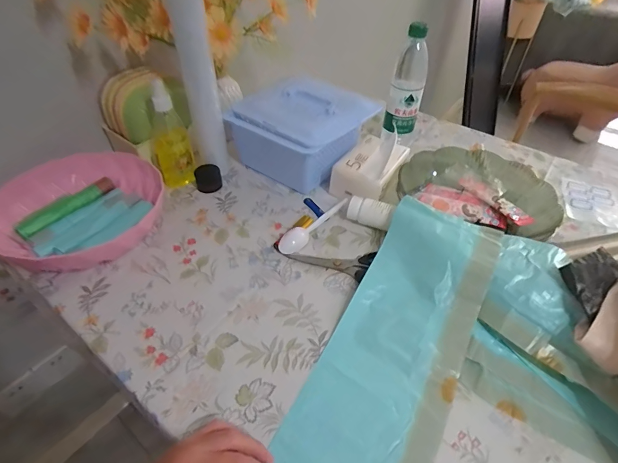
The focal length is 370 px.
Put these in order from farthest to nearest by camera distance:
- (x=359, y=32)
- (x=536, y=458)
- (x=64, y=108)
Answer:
(x=359, y=32) > (x=64, y=108) > (x=536, y=458)

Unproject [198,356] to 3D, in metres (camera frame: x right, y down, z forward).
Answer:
(-0.130, 0.147, 0.430)

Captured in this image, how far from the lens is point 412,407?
1.283 feet

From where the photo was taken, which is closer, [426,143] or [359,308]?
[359,308]

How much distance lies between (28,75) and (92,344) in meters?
0.514

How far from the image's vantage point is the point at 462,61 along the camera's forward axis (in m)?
1.890

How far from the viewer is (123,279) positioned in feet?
1.682

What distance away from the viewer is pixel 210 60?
56.5 cm

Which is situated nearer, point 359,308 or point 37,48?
point 359,308

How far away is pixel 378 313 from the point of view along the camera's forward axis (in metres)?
0.459

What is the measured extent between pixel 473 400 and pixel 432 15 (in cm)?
178.8

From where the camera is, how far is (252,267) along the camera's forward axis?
0.528 meters

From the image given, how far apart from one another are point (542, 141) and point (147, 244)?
256.9 centimetres

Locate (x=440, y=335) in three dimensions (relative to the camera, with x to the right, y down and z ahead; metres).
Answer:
(0.158, 0.126, 0.440)

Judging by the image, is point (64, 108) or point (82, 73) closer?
point (82, 73)

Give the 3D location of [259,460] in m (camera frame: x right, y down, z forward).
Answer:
(-0.045, 0.210, 0.335)

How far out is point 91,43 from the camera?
645mm

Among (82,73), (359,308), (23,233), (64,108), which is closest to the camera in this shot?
(359,308)

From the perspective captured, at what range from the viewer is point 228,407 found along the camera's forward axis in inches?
15.33

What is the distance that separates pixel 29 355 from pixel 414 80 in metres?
0.966

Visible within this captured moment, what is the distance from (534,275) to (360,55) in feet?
4.410

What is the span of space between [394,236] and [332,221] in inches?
4.67

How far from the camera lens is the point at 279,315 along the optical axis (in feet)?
1.552
